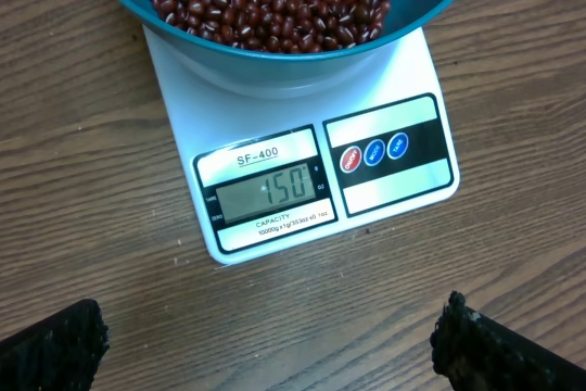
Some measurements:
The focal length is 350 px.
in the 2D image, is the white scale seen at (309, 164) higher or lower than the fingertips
higher
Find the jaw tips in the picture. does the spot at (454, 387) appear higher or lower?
lower
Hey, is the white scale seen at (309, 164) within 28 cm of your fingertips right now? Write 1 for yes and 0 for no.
1
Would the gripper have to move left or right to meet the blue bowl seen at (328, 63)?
right
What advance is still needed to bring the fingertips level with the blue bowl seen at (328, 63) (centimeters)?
6.1
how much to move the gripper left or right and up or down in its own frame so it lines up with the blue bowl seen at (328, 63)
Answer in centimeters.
1.8 to the right and 6.0 up
